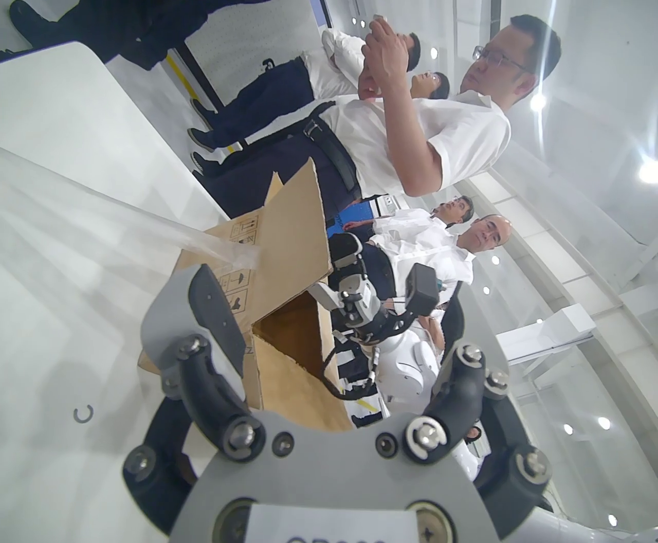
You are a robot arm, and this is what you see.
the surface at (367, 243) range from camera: 145.0cm
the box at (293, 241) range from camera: 28.4cm
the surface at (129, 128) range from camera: 38.8cm
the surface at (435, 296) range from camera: 28.3cm
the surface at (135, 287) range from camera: 32.2cm
